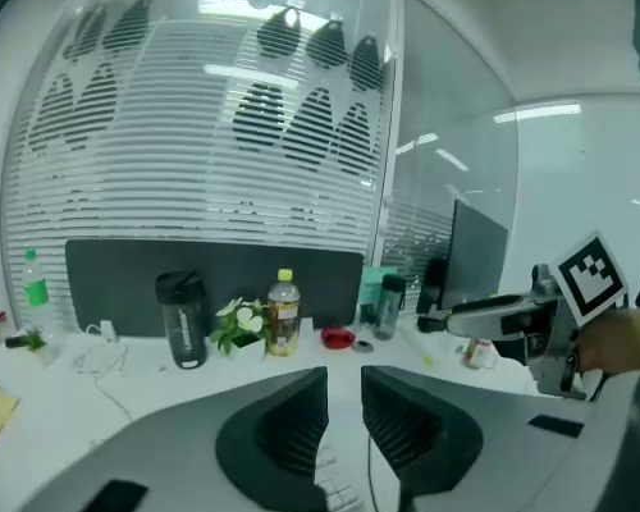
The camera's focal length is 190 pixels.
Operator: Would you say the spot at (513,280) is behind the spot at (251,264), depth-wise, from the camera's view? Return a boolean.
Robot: true
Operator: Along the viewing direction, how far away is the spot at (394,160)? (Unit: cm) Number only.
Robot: 57.2
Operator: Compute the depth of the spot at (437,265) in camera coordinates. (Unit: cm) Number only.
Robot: 67.4
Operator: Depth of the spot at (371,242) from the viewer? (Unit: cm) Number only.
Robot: 61.0
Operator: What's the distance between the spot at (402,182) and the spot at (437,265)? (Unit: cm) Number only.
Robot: 34.7
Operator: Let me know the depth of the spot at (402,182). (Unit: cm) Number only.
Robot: 63.2
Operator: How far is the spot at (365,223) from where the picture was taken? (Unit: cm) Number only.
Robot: 61.6
